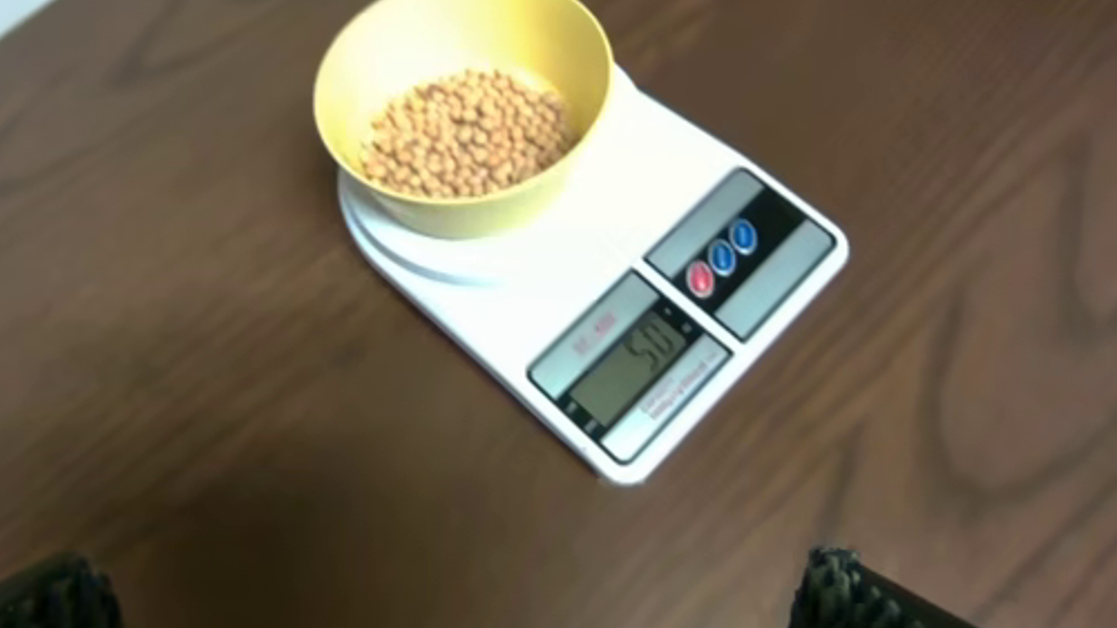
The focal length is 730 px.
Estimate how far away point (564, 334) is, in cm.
30.0
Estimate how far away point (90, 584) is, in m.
0.091
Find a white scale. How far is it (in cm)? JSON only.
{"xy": [619, 307], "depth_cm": 30.3}
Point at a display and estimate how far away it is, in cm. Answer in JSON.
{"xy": [648, 347], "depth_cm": 29.6}
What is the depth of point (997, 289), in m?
0.309
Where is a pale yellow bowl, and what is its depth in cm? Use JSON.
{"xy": [476, 18], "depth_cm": 32.1}
